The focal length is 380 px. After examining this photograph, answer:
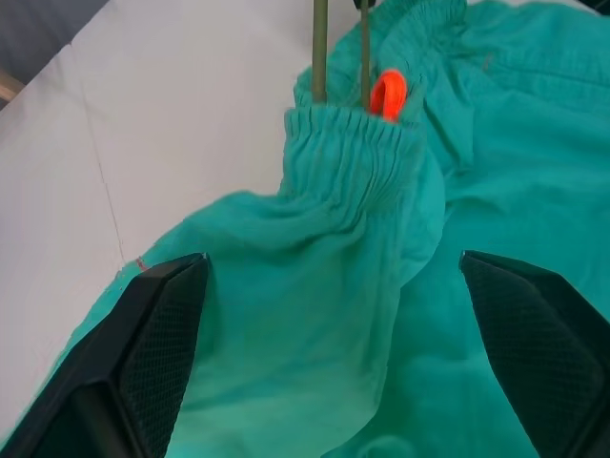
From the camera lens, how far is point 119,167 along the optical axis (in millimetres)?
375

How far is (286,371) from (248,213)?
46mm

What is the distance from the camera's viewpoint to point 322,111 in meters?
0.11

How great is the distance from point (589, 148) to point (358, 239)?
0.487ft

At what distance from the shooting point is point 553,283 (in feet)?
0.24

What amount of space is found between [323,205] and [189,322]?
49 millimetres

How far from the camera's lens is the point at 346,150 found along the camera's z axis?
11.0 cm

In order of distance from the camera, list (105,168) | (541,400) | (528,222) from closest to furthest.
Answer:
(541,400)
(528,222)
(105,168)

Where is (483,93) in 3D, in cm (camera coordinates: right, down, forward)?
(9.5, -7.3, 19.8)

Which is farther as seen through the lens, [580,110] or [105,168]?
[105,168]

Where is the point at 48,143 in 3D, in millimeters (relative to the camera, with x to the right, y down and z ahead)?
(-308, -106, 448)

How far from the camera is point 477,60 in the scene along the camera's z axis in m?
0.20

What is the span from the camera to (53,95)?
47.9 centimetres

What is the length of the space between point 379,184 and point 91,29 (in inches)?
21.84

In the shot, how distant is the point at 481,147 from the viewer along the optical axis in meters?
0.20

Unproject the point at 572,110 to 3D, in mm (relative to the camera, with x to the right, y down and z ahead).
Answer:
(139, -63, 192)

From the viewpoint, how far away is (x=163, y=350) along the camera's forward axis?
0.07 meters

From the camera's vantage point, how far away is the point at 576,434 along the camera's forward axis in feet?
0.20

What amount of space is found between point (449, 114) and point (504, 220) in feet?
0.20

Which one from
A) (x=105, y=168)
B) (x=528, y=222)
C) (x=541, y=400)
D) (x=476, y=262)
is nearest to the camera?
(x=541, y=400)

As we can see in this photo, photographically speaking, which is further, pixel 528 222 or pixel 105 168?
pixel 105 168

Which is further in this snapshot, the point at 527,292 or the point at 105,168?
the point at 105,168
